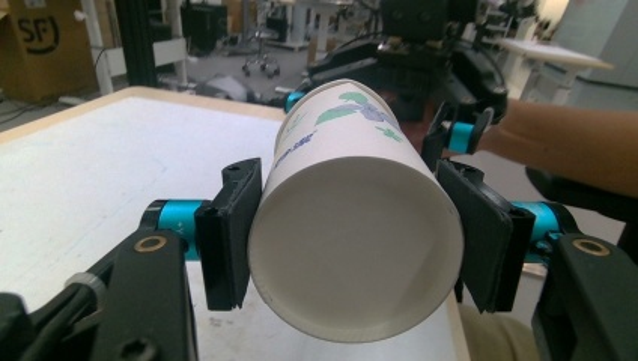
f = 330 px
Q: The surface at (x=446, y=39) — depth?
a) 21 cm b) 33 cm c) 14 cm
A: a
Q: Where along the depth axis is the surface at (x=367, y=336), counting from the camera?
a) 9 cm b) 5 cm c) 1 cm d) 2 cm
A: a
Q: If I'm looking through this camera, how far away is the surface at (x=337, y=146)?
a) 8 cm b) 3 cm
A: a
Q: How far from the camera would you say the surface at (x=357, y=158) is?
a) 7 cm b) 12 cm
A: a
Q: Estimate depth: the surface at (x=292, y=304).
a) 5 cm b) 8 cm c) 15 cm
A: b
Q: What's the as-the-crow-flies distance from the surface at (x=337, y=146) to the surface at (x=292, y=304)?
a) 3 cm b) 4 cm c) 2 cm d) 7 cm
A: b
Q: depth from camera for the surface at (x=140, y=248)
a) 29 cm b) 11 cm c) 18 cm d) 7 cm
A: d
Q: how about the surface at (x=243, y=277), is it farther than 20 cm from the camera
a) No b) Yes
A: a
